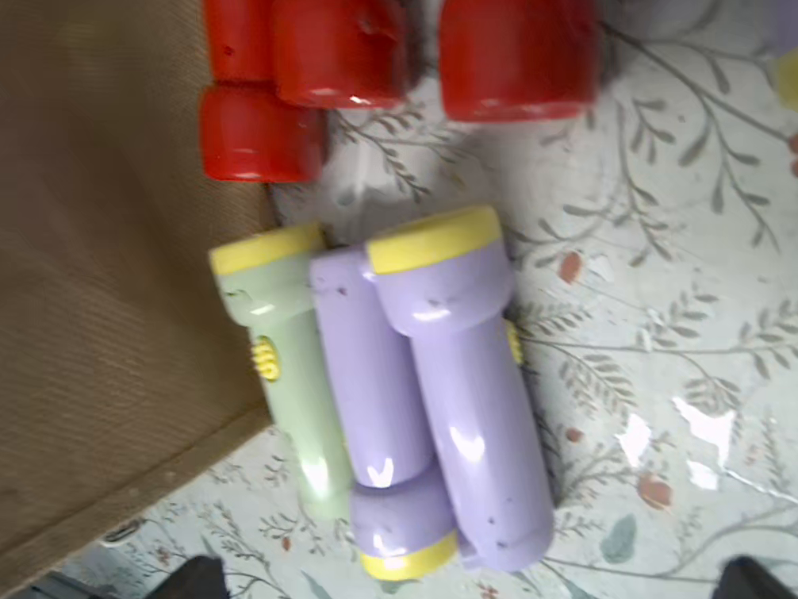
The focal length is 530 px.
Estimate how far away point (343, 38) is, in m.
0.171
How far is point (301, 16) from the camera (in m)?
0.172
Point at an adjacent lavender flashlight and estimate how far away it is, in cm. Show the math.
Position in the image: (444, 278)
Opposite edges: (427, 219), (520, 569)
Size in pixels = √((520 - 427)² + (569 - 219)²) = 362 px
True size ≈ 11.8 cm
Distance from the camera = focal length · true size / size in pixels = 530 · 11.8 / 362 = 17.3 cm
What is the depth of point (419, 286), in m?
0.169
